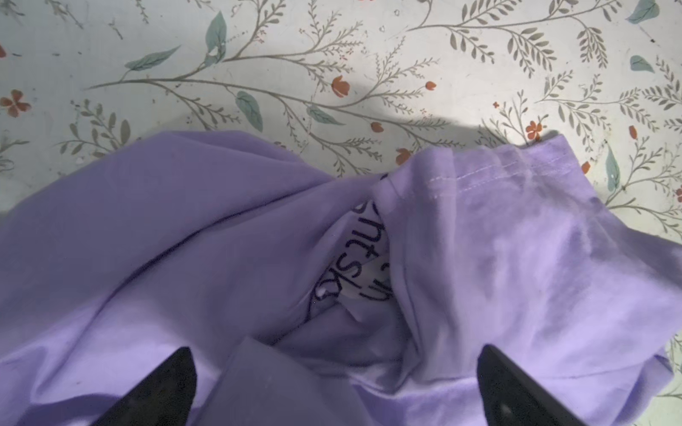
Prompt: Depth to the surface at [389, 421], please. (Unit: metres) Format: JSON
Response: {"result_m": 0.12}

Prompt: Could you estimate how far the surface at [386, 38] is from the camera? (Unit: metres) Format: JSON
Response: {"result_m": 0.17}

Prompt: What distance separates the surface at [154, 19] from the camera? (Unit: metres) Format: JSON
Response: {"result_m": 0.15}

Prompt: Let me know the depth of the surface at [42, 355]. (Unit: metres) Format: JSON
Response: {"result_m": 0.14}

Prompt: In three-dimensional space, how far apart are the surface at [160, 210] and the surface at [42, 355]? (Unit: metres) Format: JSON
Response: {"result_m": 0.09}

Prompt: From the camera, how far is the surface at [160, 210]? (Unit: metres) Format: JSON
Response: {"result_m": 0.12}

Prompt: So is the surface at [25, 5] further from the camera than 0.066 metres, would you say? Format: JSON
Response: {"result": true}

